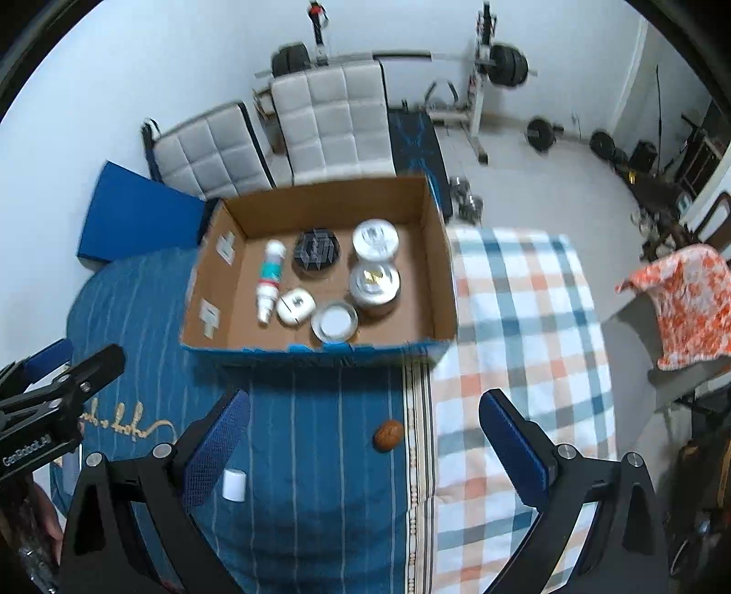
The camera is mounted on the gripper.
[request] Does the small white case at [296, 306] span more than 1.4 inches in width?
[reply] yep
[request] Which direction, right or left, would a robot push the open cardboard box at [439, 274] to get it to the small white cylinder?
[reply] left
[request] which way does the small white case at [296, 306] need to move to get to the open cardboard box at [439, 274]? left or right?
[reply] right
